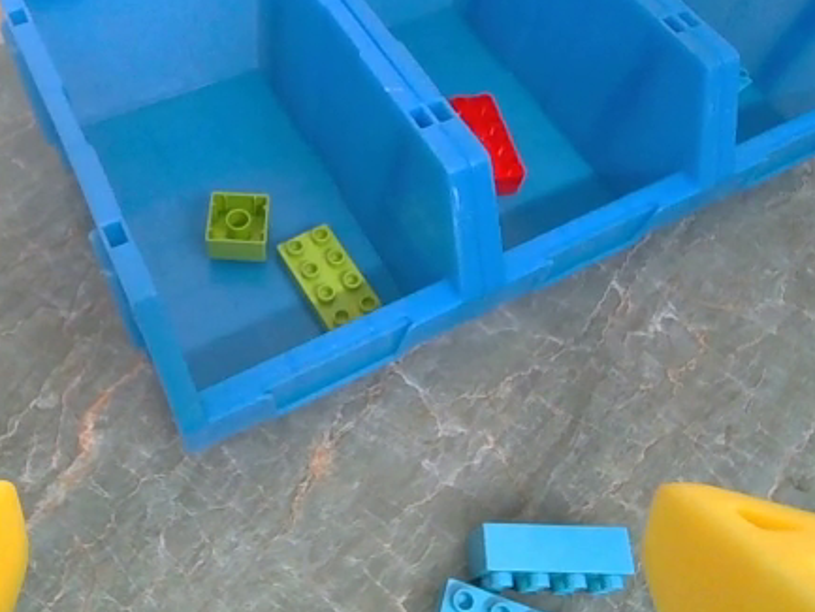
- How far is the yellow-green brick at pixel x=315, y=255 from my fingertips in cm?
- roughly 31cm
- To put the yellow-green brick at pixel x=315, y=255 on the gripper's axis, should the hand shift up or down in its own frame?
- down
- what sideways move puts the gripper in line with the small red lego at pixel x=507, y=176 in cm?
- right: 10cm
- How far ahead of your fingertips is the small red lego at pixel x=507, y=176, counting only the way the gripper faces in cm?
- roughly 34cm
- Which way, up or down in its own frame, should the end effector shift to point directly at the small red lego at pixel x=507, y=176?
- down
